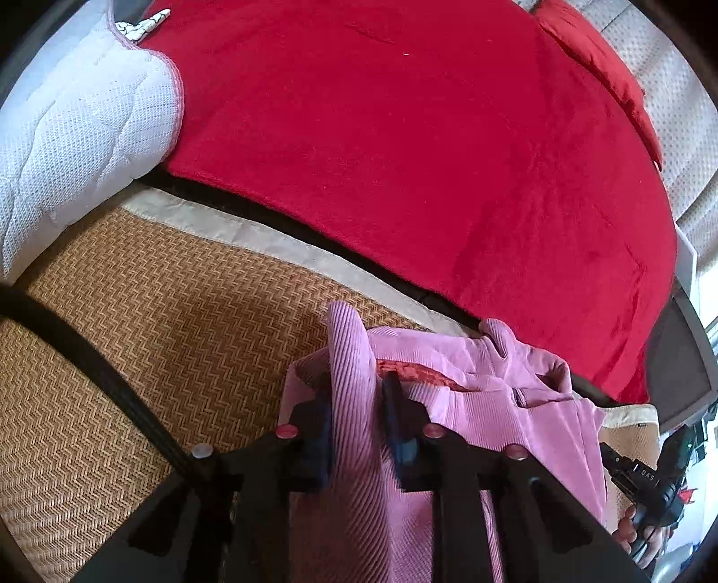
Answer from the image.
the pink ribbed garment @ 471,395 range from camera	7.2 inches
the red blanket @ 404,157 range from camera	11.3 inches
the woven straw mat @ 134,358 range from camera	4.9 inches
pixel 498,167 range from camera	11.8 inches
